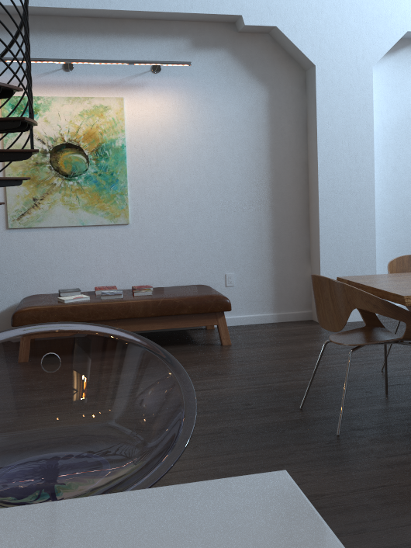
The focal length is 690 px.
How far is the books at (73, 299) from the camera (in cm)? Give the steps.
Endpoints: (58, 300), (90, 297)
Real span ≈ 27.1 cm
Apparent span = √((90 − 58)² + (300 − 297)²) = 32 px
Depth = focal length × real span ÷ apparent span = 690 × 27.1 ÷ 32 = 584.3 cm
